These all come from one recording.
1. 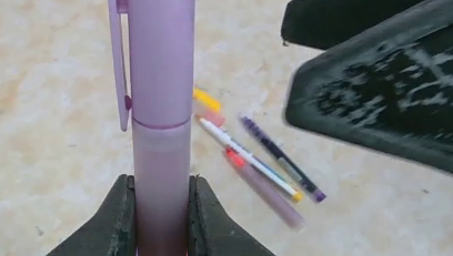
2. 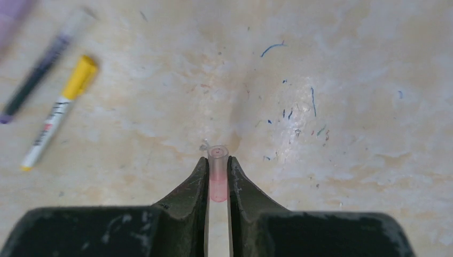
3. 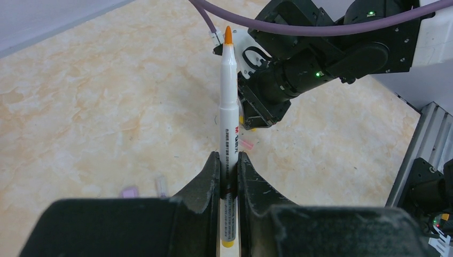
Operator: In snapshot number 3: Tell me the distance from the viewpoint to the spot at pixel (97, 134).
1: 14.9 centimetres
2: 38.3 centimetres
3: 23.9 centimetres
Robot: 2
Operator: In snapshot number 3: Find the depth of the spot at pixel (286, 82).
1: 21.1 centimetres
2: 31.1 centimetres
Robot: 2
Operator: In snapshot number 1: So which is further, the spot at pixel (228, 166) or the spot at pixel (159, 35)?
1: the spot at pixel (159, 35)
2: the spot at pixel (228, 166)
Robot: 2
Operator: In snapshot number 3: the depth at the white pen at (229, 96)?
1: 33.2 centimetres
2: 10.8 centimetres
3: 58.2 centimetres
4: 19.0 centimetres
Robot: 2
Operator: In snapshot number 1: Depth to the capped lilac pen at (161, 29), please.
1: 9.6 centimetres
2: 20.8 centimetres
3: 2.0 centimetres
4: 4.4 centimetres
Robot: 1
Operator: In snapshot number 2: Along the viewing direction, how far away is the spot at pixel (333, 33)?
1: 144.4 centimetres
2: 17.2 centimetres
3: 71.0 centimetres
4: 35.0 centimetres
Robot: 2
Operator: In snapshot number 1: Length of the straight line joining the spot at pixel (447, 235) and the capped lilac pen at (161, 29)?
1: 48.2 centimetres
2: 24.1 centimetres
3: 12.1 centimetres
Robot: 1
